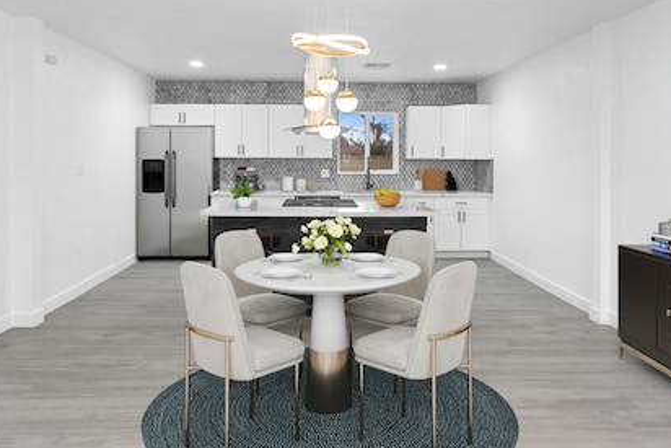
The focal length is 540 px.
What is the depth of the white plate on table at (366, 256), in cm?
340.0
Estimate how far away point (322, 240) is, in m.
3.088
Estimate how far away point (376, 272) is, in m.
2.865
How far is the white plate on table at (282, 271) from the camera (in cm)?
288.3
